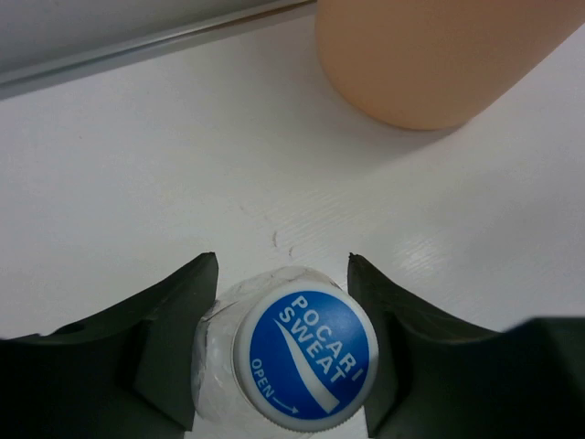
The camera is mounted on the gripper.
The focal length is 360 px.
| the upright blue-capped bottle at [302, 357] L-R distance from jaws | Right 0.3 inches. |
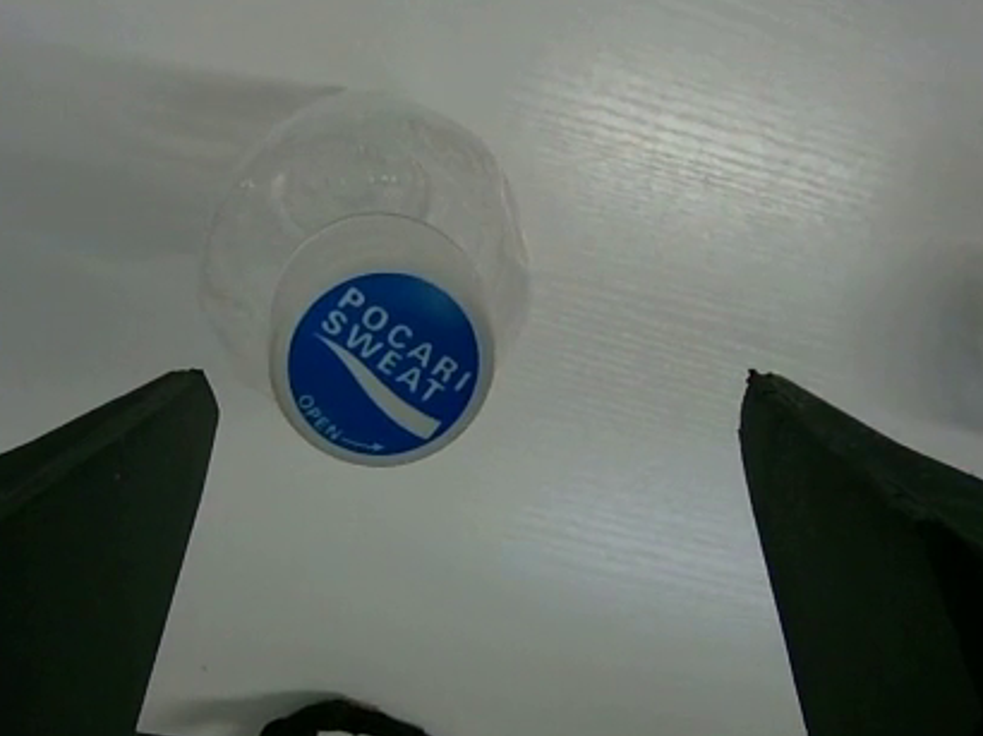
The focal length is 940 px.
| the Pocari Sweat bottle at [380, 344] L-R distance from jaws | Left 0.4 inches. |
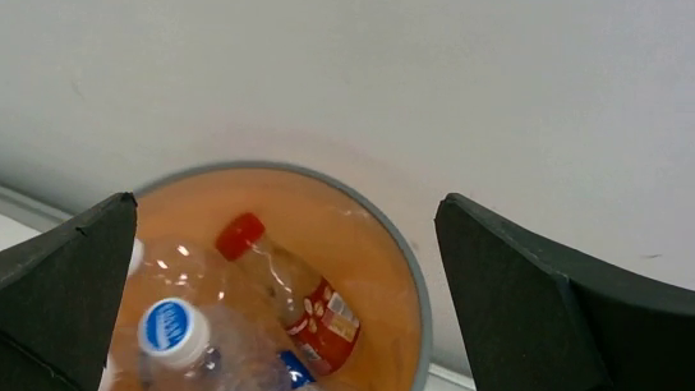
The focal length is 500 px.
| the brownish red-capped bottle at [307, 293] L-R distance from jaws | Right 0.5 inches. |
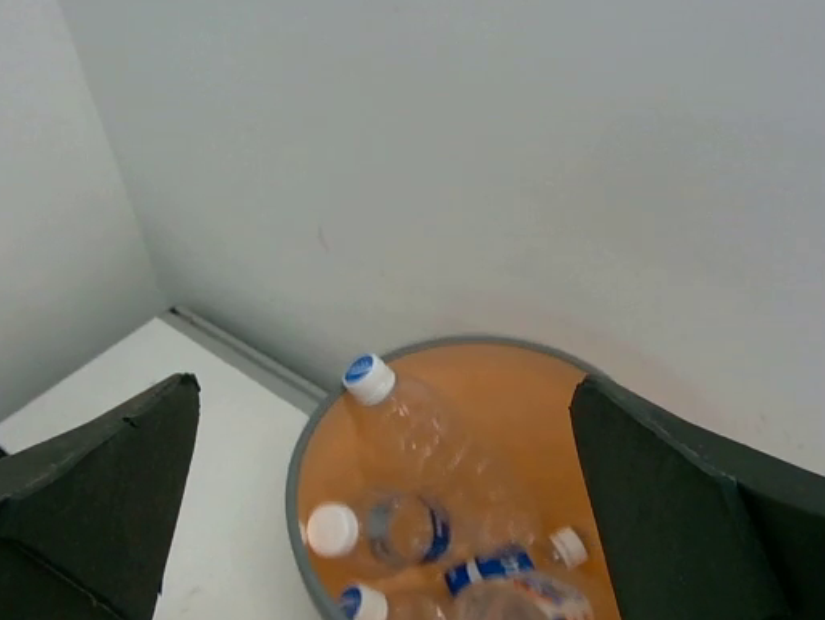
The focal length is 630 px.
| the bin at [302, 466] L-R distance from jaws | Left 2.2 inches. |
